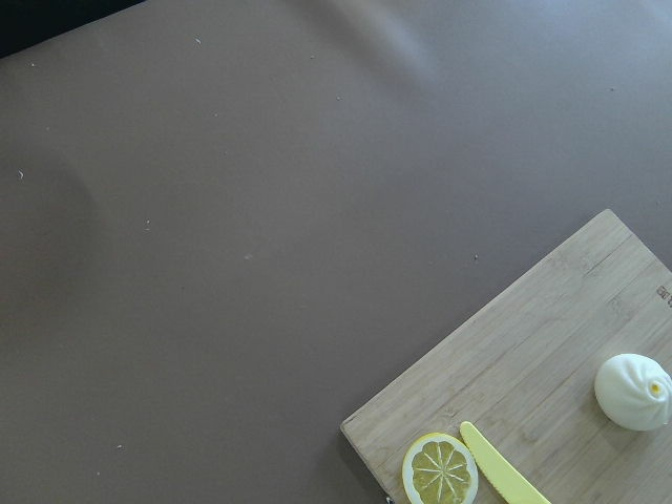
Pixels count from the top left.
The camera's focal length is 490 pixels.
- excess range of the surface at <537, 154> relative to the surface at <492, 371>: 10.2 centimetres.
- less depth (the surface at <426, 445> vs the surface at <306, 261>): The surface at <426, 445>.
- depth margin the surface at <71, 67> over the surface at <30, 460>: 12.4 centimetres.
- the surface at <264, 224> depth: 44.2 centimetres.
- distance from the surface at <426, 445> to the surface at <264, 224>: 23.0 centimetres.
